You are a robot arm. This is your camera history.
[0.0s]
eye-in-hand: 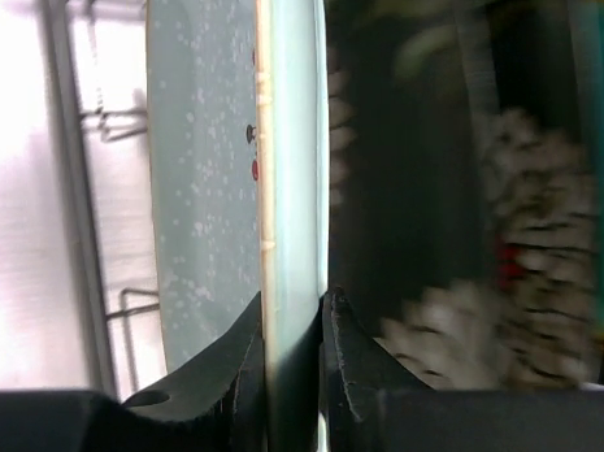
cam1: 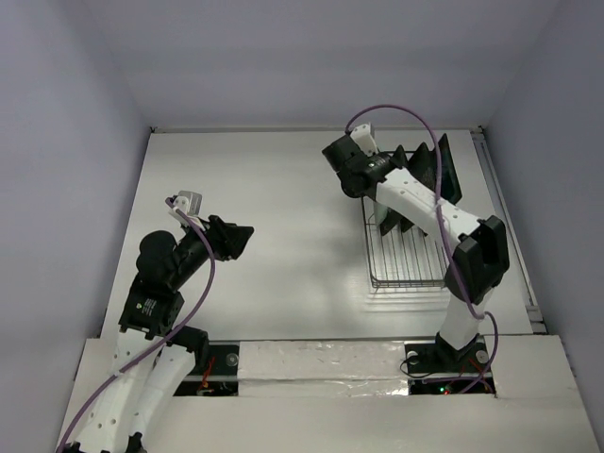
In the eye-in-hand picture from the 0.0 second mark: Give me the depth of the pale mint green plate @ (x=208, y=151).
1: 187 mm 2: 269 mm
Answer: 1
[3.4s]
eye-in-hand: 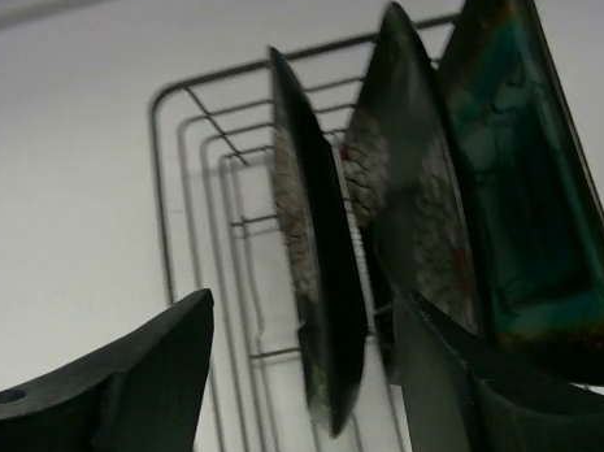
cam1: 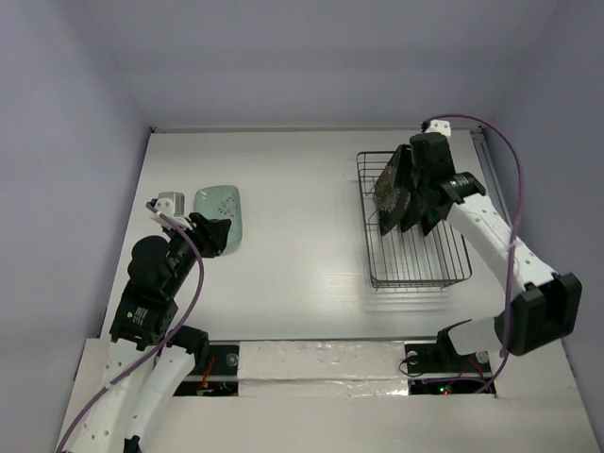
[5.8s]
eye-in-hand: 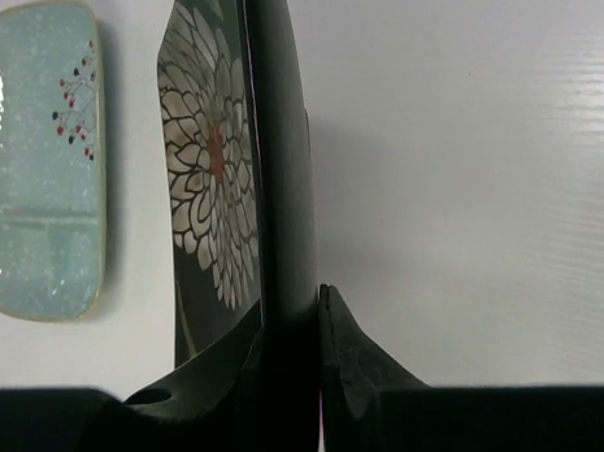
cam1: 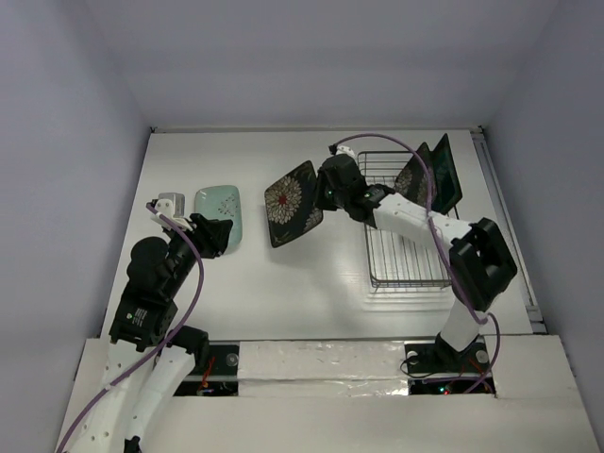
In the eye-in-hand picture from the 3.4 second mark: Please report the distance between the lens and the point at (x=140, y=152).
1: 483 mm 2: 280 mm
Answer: 1
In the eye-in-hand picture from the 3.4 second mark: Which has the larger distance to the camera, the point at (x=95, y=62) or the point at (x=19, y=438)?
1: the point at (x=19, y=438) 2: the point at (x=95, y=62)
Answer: 2
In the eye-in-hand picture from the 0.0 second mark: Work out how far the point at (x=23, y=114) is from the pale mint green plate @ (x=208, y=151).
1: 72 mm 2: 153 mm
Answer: 2
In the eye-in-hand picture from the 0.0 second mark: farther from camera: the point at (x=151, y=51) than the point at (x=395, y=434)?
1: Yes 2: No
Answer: 1
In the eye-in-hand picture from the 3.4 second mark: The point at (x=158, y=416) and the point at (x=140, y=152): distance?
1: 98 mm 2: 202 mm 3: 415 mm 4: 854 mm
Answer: 3
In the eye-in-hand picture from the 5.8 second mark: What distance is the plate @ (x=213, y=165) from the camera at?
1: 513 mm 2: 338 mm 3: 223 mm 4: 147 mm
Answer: 3
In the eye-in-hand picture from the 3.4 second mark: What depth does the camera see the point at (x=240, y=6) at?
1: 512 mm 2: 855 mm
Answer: 1
